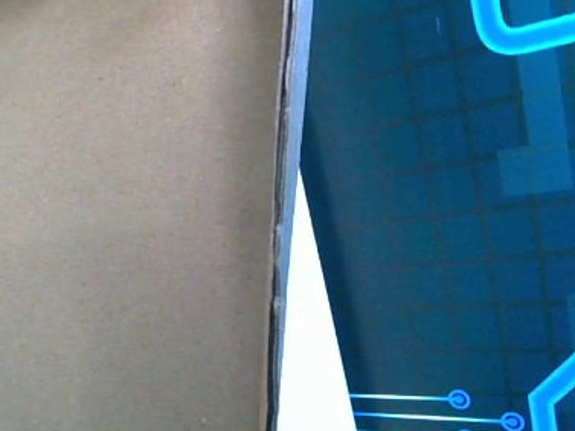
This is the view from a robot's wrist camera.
Compared with the point at (118, 2), the point at (433, 168) is farther from the lens by 10.7 in.
Compared with the point at (98, 287), the point at (514, 381) is farther from the lens by 12.0 in.
The camera sees the point at (389, 183) at a depth of 18.4 in.
From where the picture was taken, the point at (426, 259) is about 18.5 in away.
